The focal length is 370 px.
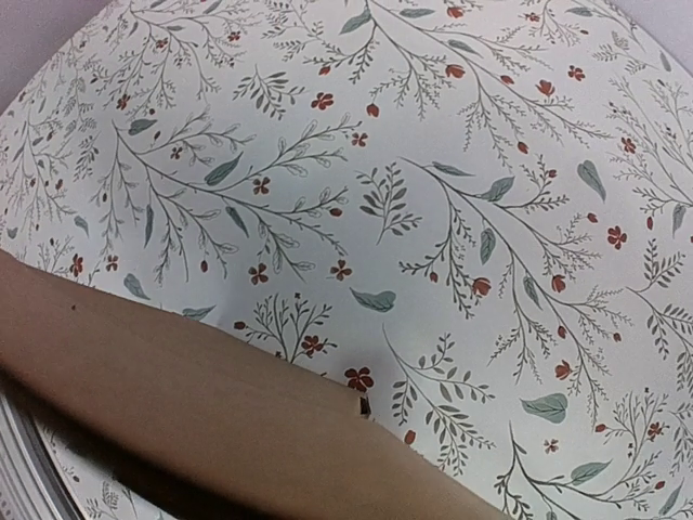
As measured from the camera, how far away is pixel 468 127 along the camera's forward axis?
9.49 inches

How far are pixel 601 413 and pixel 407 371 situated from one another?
0.137 meters

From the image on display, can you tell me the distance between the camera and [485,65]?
9.87 inches

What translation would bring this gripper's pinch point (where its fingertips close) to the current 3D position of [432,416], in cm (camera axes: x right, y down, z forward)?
(5.0, 4.3, 11.2)

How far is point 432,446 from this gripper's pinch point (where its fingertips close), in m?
0.134

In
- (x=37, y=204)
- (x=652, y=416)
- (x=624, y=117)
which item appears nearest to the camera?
(x=652, y=416)

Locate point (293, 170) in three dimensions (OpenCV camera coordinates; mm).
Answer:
(-38, -61, 250)

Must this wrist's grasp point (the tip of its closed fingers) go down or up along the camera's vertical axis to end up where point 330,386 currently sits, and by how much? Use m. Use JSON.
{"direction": "down", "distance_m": 0.023}

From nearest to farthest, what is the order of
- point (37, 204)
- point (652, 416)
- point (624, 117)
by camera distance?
point (652, 416), point (624, 117), point (37, 204)

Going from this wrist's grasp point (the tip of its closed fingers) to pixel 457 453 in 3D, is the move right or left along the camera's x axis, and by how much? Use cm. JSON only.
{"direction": "right", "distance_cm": 6.6}

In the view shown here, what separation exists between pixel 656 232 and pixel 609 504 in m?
0.198

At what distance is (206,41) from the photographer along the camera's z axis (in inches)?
11.64

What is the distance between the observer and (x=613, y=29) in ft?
0.807

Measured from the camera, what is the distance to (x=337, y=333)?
8.78 inches

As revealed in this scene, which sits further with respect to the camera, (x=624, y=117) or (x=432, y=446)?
(x=624, y=117)

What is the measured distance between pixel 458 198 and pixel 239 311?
0.161 meters

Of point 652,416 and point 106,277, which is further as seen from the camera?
point 106,277

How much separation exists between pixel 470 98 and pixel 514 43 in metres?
0.079

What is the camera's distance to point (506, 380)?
0.667 ft

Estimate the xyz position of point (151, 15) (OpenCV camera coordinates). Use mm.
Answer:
(-230, -282, 324)

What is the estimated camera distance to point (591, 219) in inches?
8.49

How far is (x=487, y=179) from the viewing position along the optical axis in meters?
0.231

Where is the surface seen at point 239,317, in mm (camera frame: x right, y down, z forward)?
(-71, 39, 233)

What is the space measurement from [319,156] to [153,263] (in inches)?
5.78

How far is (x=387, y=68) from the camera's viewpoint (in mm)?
260

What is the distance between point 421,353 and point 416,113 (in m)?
0.165

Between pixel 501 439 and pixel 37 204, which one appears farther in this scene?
pixel 37 204
